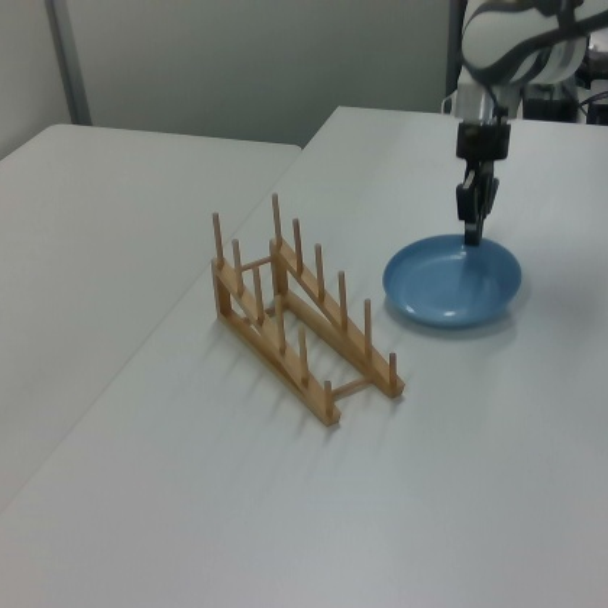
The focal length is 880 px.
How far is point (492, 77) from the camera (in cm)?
112.9
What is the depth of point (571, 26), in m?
1.037
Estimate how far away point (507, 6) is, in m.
1.094
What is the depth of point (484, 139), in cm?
126.1
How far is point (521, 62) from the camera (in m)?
1.107
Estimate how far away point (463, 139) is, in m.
1.278
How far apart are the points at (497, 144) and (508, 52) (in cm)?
18.6
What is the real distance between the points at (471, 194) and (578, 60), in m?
0.224
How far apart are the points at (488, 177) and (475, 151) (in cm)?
4.5
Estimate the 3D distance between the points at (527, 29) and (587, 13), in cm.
7.5
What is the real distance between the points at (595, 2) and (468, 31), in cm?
16.9
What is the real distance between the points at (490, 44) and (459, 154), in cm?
21.0
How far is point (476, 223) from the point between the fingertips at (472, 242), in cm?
3.5
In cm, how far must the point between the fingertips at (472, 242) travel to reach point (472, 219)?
4.2
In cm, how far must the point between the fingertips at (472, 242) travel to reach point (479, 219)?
4.3
